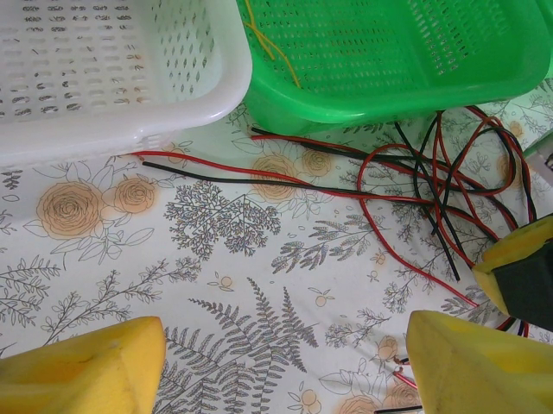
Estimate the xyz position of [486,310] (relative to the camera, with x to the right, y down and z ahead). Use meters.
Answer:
(0.183, 0.091, 0.295)

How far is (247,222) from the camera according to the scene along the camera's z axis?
25.7 centimetres

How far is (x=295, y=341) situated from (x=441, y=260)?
15.1cm

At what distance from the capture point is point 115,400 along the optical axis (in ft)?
0.227

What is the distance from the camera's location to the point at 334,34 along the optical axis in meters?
0.331

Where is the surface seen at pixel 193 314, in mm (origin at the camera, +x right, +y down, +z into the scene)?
(-59, 73, 229)

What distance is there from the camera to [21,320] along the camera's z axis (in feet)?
0.661

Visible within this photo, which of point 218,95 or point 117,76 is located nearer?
point 218,95

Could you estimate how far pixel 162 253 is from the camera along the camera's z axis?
0.234 m

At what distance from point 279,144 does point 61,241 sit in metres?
0.174

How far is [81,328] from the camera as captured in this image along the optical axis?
8.23 inches

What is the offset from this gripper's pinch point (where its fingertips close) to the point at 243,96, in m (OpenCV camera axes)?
(-0.020, -0.090, 0.073)

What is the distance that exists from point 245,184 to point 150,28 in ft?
0.486

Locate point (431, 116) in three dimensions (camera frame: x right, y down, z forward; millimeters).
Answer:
(154, -92, 339)

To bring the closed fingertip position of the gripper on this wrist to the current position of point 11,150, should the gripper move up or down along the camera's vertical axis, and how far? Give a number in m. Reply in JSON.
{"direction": "up", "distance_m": 0.057}

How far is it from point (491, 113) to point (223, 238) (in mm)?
324

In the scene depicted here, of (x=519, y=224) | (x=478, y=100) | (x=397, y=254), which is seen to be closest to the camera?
(x=478, y=100)

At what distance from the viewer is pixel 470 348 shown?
6.9 centimetres

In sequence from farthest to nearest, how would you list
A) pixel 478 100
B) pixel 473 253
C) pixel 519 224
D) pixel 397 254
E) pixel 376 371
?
pixel 519 224 > pixel 473 253 > pixel 397 254 > pixel 376 371 > pixel 478 100

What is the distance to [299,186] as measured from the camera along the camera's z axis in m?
0.272

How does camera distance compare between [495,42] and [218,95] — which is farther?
[495,42]

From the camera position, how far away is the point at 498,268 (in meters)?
0.234

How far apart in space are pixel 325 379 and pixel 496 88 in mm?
238

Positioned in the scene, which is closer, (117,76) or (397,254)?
(117,76)

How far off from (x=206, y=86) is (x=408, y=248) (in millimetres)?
210

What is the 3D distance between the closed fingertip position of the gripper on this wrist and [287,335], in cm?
15.9

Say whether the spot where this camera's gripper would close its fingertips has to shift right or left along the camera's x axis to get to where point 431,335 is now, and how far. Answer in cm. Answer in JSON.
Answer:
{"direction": "right", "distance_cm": 3.4}
